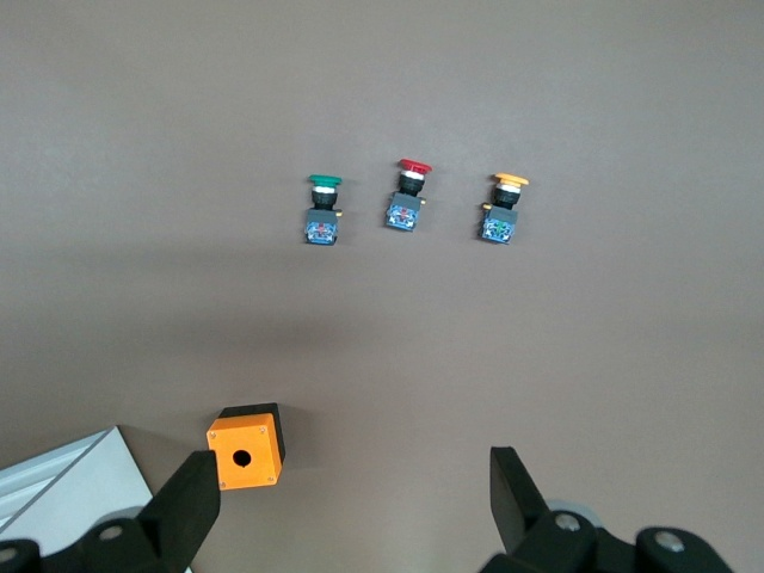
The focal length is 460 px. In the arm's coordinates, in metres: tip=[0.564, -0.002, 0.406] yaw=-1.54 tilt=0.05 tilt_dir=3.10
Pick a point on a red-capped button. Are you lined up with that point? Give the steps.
Red-capped button: pixel (412, 166)
Spot straight below the gripper: (373, 280)
Gap right in the image ≈ 0.046 m
Gap up in the image ≈ 0.134 m
Image right, in the arm's axes = (cos(yaw), sin(yaw)) = (cos(-1.54), sin(-1.54)) = (0.031, -1.000)
Image up, in the arm's axes = (-sin(yaw), cos(yaw)) = (1.000, 0.031)
Move = gap right * image right + gap up * image up = 0.046 * (0.031, -1.000) + 0.134 * (1.000, 0.031) = (0.135, -0.042) m
Goal = tip + move = (0.564, -0.002) + (0.135, -0.042) = (0.699, -0.044) m
Distance to move = sqrt(0.135^2 + (-0.042)^2) = 0.141 m
Lined up (within 0.02 m)? 0.141 >= 0.02, so no
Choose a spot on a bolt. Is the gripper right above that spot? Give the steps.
Bolt: pixel (666, 540)
Spot straight below the gripper: (373, 280)
Gap right in the image ≈ 0.070 m
Gap up in the image ≈ 0.019 m, ignoring height (the point only appears below the landing spot because of the viewpoint)
Image right, in the arm's axes = (cos(yaw), sin(yaw)) = (cos(-1.54), sin(-1.54)) = (0.031, -1.000)
Image up, in the arm's axes = (-sin(yaw), cos(yaw)) = (1.000, 0.031)
Move = gap right * image right + gap up * image up = 0.070 * (0.031, -1.000) + 0.019 * (1.000, 0.031) = (0.021, -0.069) m
Goal = tip + move = (0.564, -0.002) + (0.021, -0.069) = (0.585, -0.071) m
Distance to move = sqrt(0.021^2 + (-0.069)^2) = 0.072 m
Lined up (within 0.02 m)? 0.072 >= 0.02, so no
